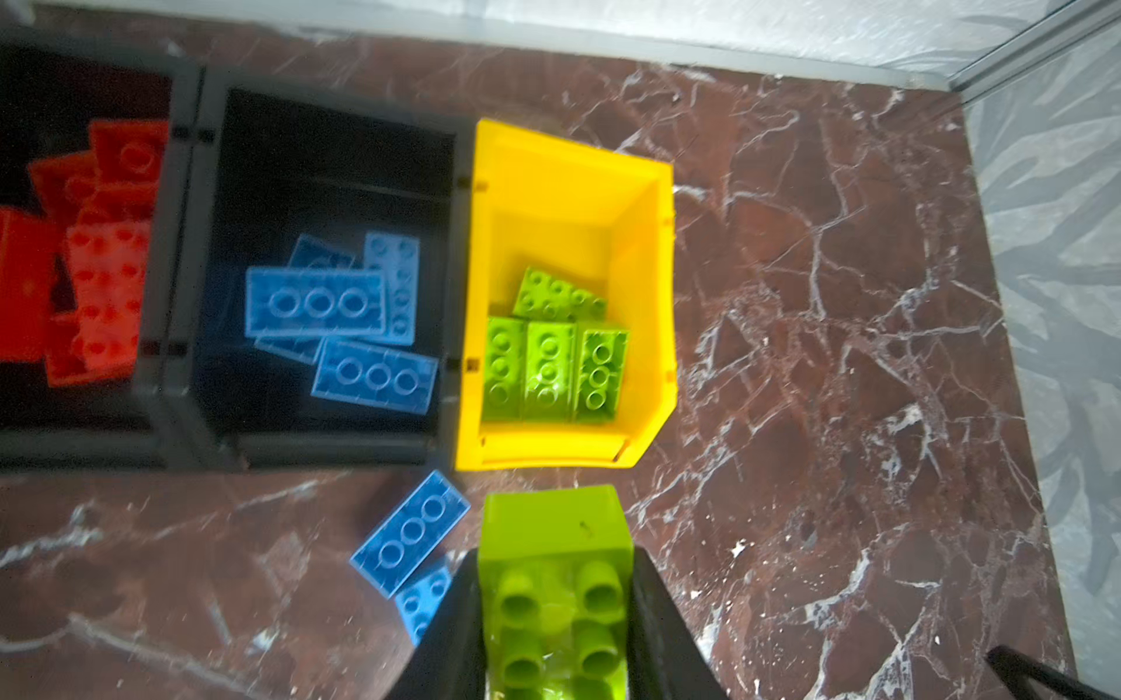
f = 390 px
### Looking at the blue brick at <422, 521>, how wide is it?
roughly 3.2 cm

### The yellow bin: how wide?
roughly 11.9 cm

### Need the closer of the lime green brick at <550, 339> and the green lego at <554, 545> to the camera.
the green lego

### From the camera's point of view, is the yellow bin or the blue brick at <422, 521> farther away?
the yellow bin

